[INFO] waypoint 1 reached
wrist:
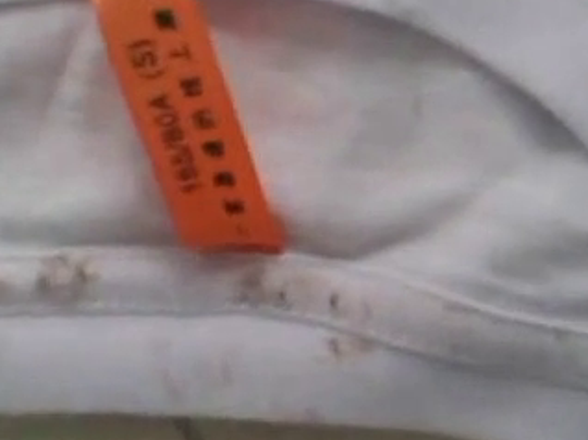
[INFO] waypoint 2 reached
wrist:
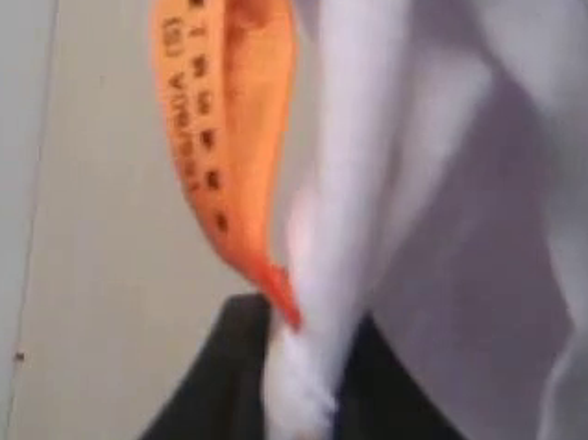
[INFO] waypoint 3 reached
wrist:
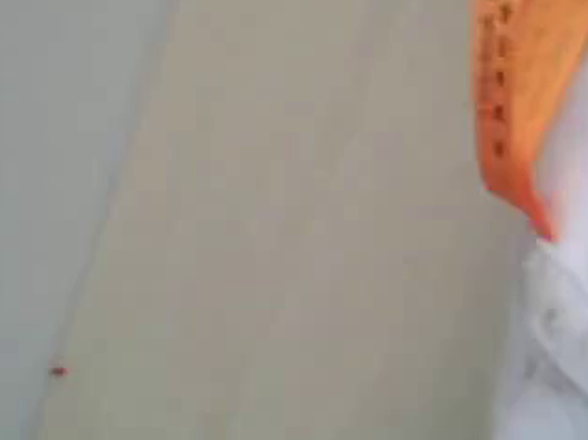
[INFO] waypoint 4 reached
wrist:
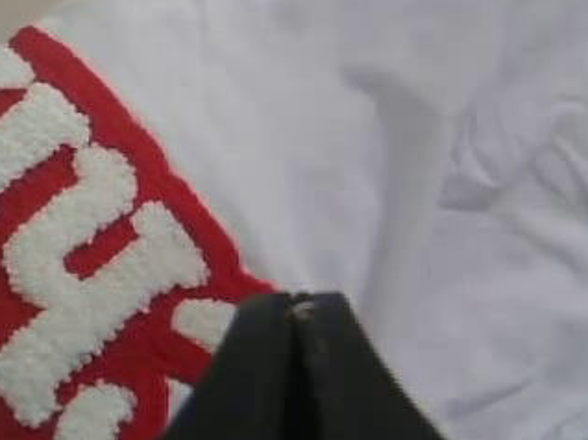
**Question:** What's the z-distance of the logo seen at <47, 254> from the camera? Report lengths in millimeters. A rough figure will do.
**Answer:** Roughly 253 millimeters.

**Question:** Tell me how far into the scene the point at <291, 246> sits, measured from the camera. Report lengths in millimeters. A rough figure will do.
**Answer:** Roughly 279 millimeters.

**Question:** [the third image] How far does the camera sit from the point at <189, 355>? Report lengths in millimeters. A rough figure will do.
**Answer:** Roughly 385 millimeters.

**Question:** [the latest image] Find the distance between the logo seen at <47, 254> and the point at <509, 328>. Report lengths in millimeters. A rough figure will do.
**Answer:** Roughly 142 millimeters.

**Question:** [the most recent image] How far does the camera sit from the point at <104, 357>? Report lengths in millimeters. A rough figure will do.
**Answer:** Roughly 255 millimeters.

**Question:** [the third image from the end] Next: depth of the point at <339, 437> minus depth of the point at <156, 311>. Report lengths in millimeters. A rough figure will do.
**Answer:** Roughly -475 millimeters.

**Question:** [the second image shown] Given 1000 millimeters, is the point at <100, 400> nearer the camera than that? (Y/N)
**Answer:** Y.

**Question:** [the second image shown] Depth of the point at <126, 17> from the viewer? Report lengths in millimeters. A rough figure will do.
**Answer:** Roughly 537 millimeters.

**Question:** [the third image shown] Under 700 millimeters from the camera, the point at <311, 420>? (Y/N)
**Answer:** Y.

